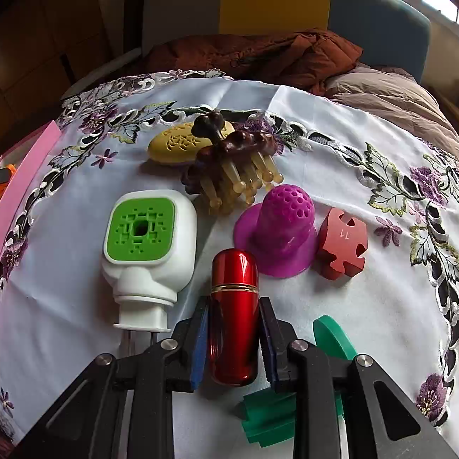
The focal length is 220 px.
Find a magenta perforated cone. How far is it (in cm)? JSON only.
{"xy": [280, 232], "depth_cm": 11.4}
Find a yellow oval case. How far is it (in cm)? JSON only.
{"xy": [178, 144], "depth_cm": 15.1}
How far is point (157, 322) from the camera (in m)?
0.091
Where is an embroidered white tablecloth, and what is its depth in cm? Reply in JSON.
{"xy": [393, 289], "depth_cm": 12.6}
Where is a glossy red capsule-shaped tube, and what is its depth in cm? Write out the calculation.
Pixel: (234, 311)
Opposite edges: (211, 316), (258, 318)
Size in the image = sqrt((258 - 211)^2 + (318 - 316)^2) = 47 px
Real size: about 2.4 cm
Depth = focal length * real size / size in the image = 220 * 2.4 / 47 = 11.2 cm
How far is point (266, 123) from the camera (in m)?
0.194
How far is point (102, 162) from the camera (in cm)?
17.5
